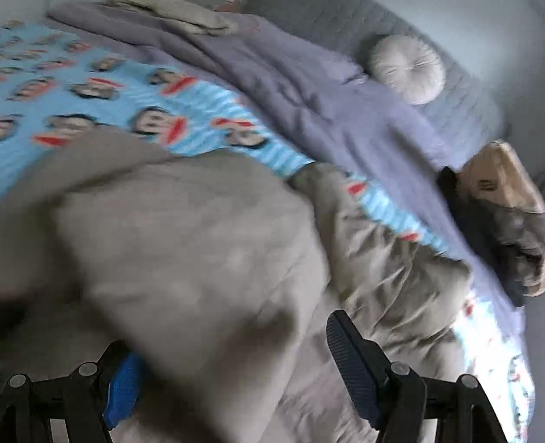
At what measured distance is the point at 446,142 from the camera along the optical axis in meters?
1.098

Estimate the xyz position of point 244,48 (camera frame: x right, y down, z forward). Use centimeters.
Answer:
(-6.8, -50.5, 66.3)

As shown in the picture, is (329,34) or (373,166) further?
(329,34)

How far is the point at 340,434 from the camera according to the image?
0.455 ft

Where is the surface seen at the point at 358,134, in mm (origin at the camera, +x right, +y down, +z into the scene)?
(198, -200, 570)

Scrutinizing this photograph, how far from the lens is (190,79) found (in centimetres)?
40.8

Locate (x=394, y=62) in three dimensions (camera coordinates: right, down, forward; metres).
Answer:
(0.559, -0.721, 0.962)

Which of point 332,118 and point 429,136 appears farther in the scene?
point 429,136

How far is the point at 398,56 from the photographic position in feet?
3.107

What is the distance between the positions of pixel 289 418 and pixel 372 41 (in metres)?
1.440

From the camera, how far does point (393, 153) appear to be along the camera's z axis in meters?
0.604

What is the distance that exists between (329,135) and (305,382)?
17.58 inches

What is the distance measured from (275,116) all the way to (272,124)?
26 millimetres

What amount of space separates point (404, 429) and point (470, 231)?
62.4 centimetres

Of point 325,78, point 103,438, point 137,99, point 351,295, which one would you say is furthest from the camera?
point 325,78

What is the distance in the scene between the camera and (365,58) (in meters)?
1.090

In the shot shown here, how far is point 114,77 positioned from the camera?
14.50 inches

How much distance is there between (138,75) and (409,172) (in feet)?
2.027

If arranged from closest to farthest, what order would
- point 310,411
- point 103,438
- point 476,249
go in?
point 103,438 < point 310,411 < point 476,249

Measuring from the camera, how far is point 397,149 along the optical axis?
642mm

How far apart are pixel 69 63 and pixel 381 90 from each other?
3.669 feet

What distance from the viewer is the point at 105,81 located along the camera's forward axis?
0.351m

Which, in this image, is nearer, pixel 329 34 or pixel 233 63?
pixel 233 63
